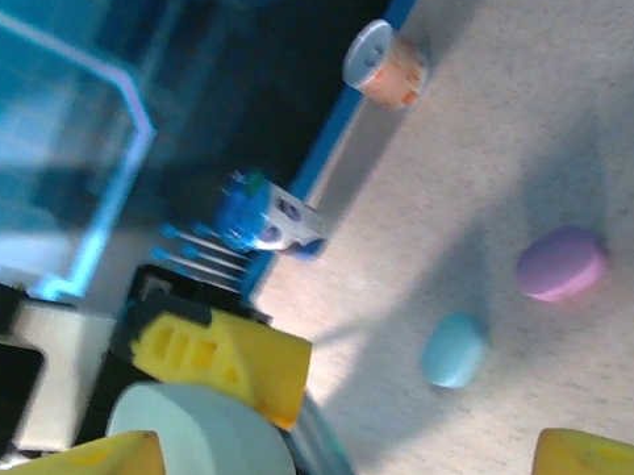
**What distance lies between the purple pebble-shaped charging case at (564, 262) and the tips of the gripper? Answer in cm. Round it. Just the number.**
29

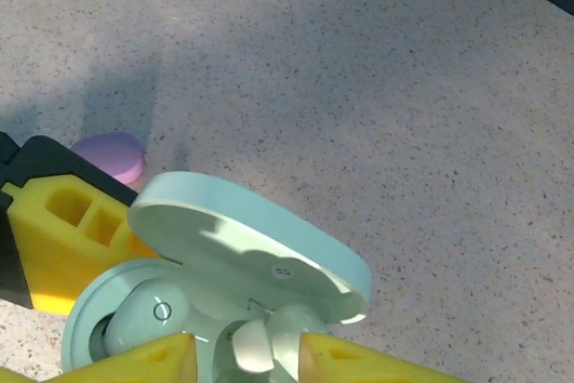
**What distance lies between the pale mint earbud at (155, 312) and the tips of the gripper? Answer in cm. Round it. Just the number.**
2

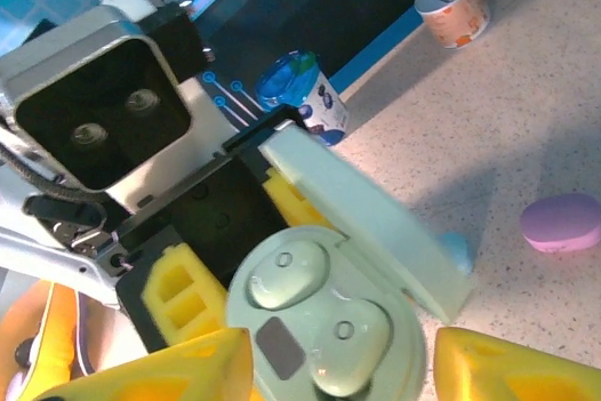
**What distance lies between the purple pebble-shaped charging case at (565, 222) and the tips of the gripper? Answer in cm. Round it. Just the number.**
29

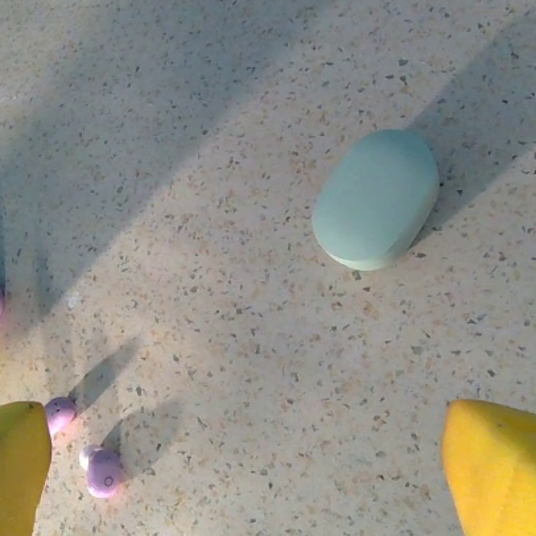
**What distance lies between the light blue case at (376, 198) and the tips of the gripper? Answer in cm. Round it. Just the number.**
13

